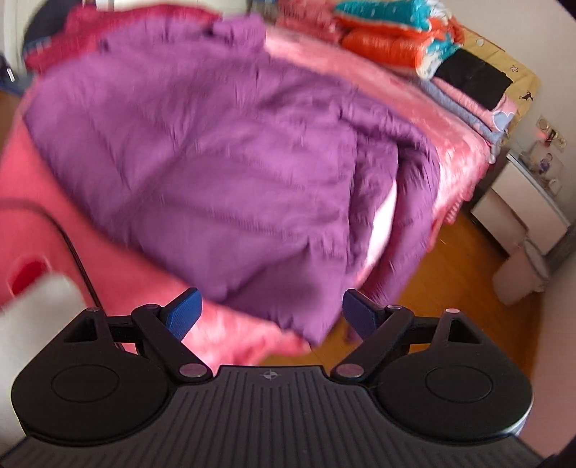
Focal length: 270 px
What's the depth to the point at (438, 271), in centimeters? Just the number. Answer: 95.3
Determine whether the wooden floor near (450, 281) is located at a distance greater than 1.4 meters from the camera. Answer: no
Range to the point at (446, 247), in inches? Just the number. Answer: 42.0
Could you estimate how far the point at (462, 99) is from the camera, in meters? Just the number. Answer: 0.961
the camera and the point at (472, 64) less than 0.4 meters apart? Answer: no
